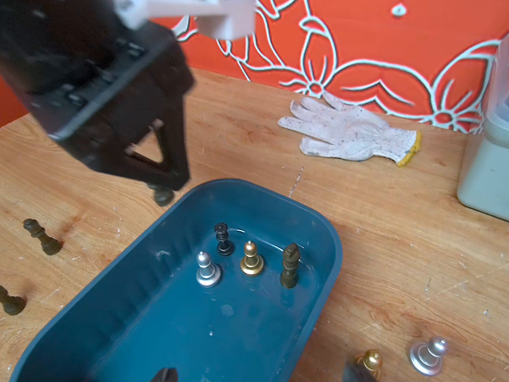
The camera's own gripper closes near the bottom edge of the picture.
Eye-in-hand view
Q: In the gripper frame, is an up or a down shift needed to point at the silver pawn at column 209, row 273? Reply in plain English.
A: Move down.
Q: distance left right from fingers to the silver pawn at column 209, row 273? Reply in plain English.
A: Something like 55 mm to the left.
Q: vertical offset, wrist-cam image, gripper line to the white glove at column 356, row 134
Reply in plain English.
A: About 6 mm up.
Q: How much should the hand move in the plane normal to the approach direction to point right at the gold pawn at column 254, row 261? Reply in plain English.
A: Go 9 mm to the left and 78 mm down.
